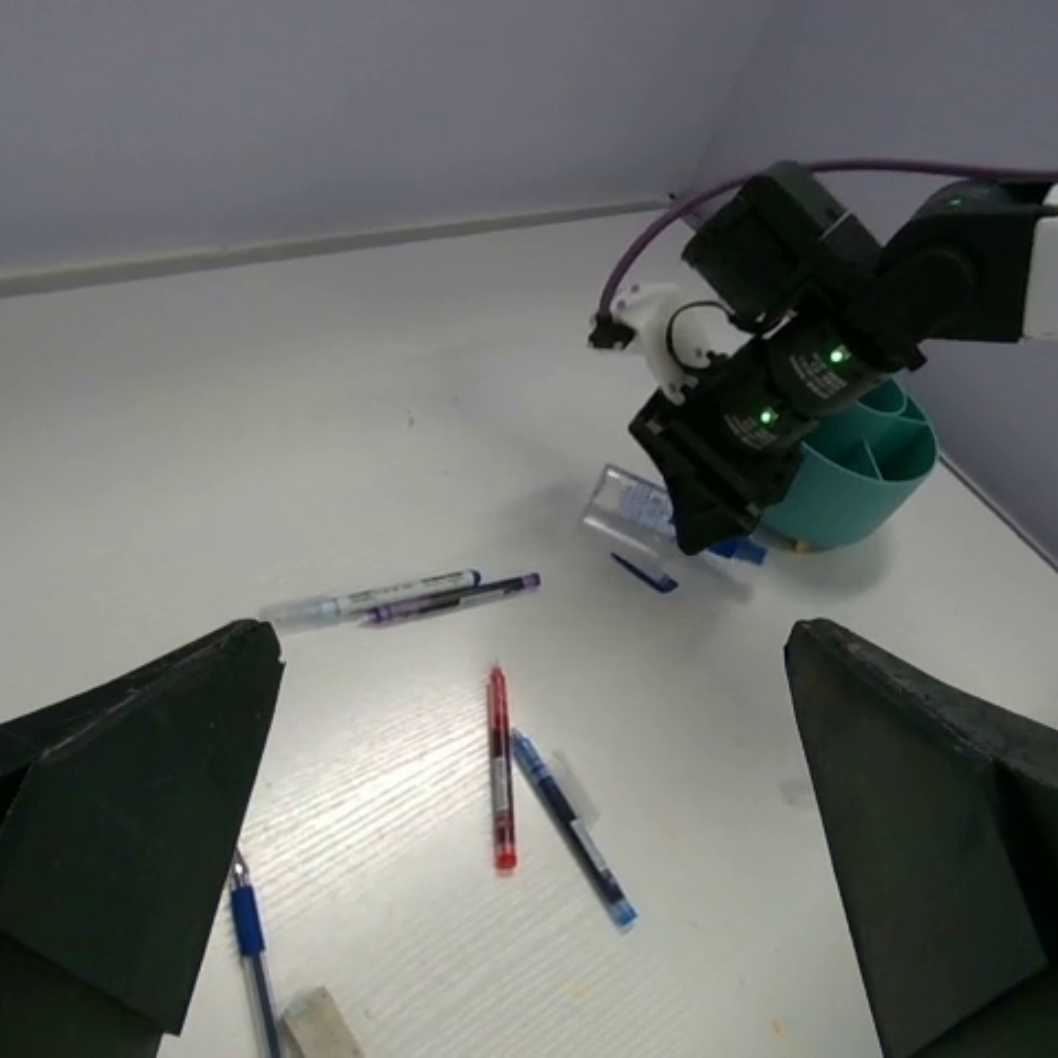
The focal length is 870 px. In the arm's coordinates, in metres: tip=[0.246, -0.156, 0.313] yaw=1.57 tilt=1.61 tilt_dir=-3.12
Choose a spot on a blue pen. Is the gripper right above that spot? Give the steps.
Blue pen: pixel (525, 754)
Going straight down, the gripper lands at: (333, 1029)
Gap right in the picture ≈ 0.081 m
Gap up in the picture ≈ 0.142 m
Picture right, in the arm's axes = (cos(yaw), sin(yaw)) = (cos(1.57), sin(1.57)) = (0.001, 1.000)
Picture up, in the arm's axes = (-sin(yaw), cos(yaw)) = (-1.000, 0.001)
Move = gap right × picture right + gap up × picture up = 0.081 × (0.001, 1.000) + 0.142 × (-1.000, 0.001) = (-0.142, 0.081) m
New position = tip + move = (0.246, -0.156) + (-0.142, 0.081) = (0.104, -0.075) m
Length of the move = √((-0.142)² + 0.081²) = 0.163 m
Lined up (within 0.02 m)? 0.163 ≥ 0.02, so no
